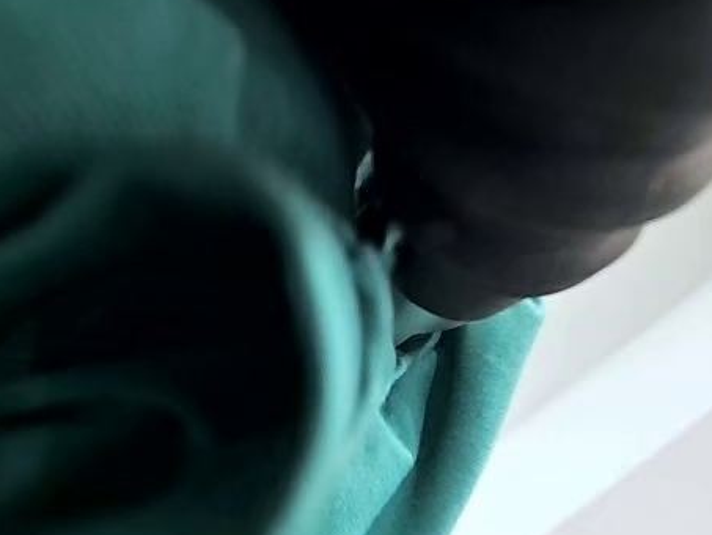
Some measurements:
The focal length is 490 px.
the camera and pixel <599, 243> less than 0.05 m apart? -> no
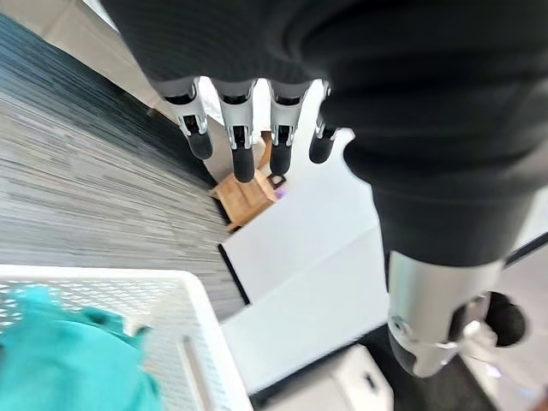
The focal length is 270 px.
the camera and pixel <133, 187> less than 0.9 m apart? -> no
